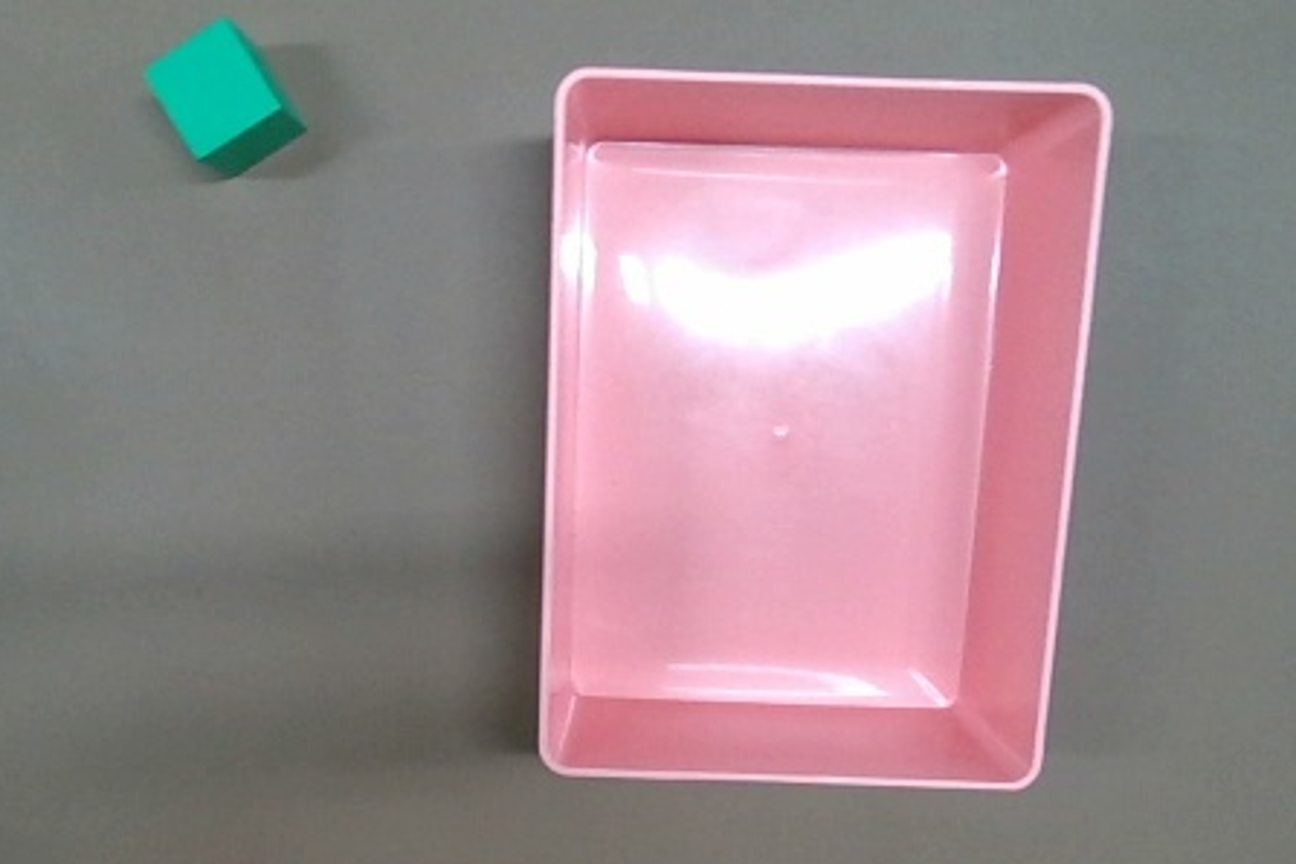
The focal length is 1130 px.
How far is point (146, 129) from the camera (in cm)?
58.1
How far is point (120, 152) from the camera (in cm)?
58.3
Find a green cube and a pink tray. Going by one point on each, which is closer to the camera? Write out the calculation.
Green cube: pixel (216, 85), depth ≈ 52.9 cm
Pink tray: pixel (827, 276), depth ≈ 58.7 cm
Compare the depths: 52.9 < 58.7
Closer: green cube
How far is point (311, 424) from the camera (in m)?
0.609
